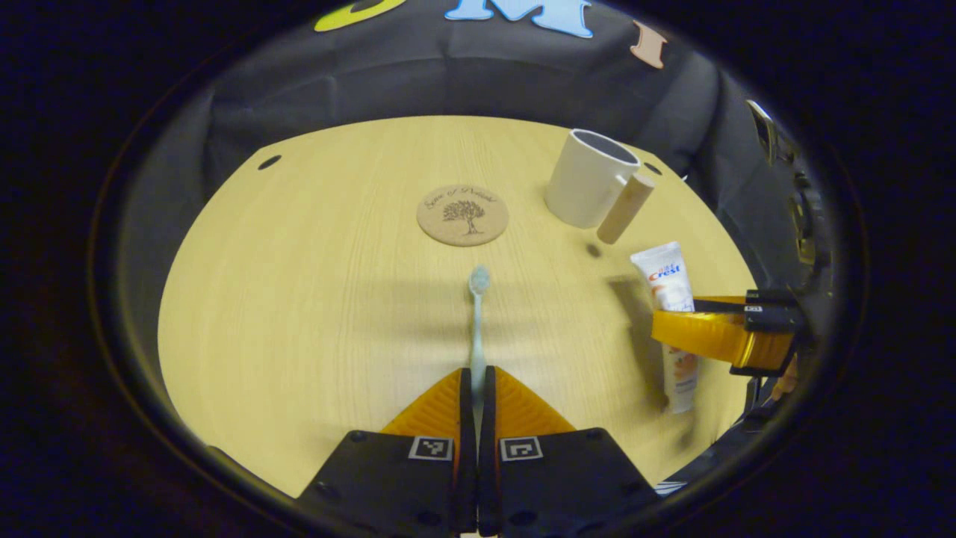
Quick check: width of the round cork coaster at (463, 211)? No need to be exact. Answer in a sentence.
It's about 0.09 meters across.
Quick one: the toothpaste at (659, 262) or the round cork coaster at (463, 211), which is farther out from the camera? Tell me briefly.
Probably the round cork coaster.
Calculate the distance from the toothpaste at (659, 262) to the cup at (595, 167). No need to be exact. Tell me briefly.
Somewhere around 0.12 meters.
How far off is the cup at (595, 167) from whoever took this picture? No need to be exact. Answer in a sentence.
It's about 0.19 meters away.
